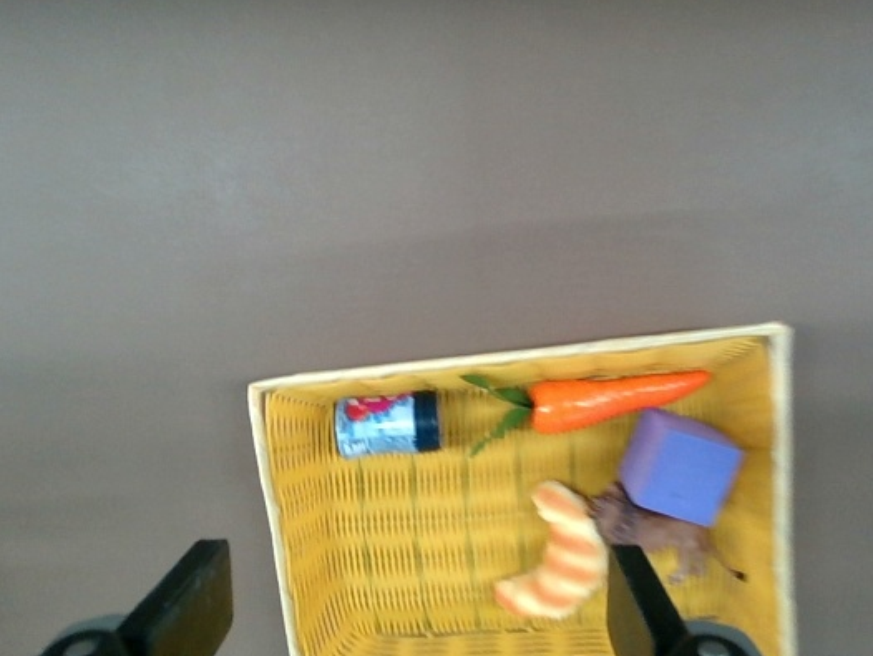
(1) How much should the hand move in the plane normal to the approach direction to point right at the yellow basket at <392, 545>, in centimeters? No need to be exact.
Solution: 5 cm to the left and 17 cm down
